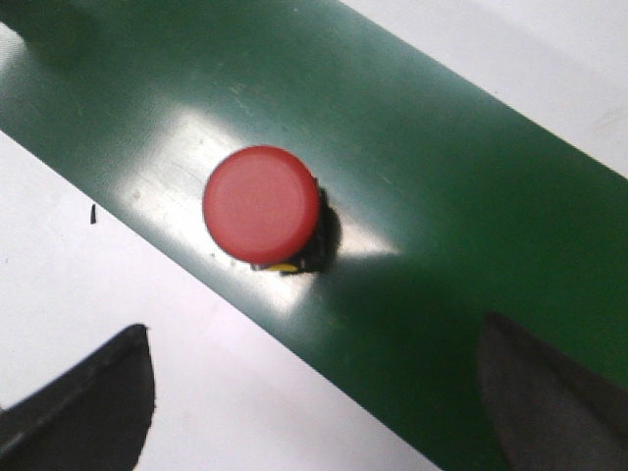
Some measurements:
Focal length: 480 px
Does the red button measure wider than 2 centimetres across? yes
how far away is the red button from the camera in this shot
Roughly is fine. 15 centimetres
